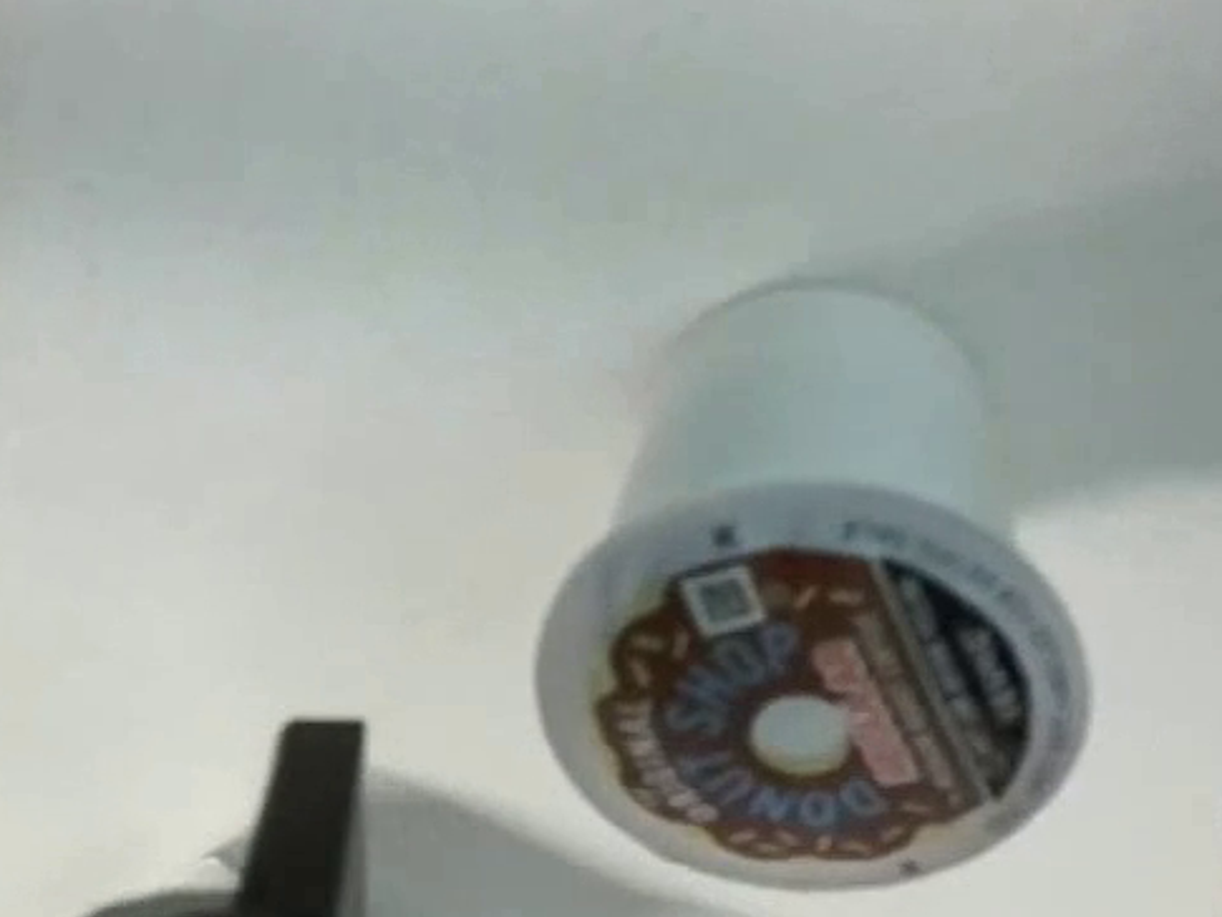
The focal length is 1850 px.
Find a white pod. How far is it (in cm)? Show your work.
Position in the image: (810, 658)
Edge pixels: (541, 695), (999, 525)
Size in pixels = √((999 - 541)² + (695 - 525)²) = 489 px
Physical size ≈ 4.4 cm
Depth = focal length × physical size / size in pixels = 1850 × 4.4 / 489 = 16.6 cm
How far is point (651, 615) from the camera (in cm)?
16.1
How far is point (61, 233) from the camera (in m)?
0.204
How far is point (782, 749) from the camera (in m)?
0.166
